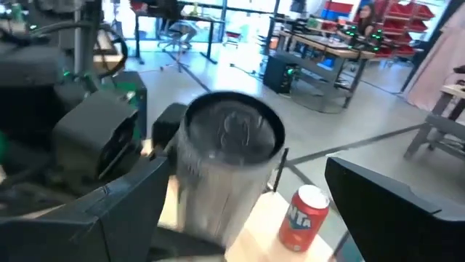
Tell me which way, left or right, the TCP should go for the held can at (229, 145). Return JSON. -> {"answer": "left"}
Need depth of the held can from the camera. Report lengths in millimetres. Roughly is fine. Return JSON. -> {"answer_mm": 126}
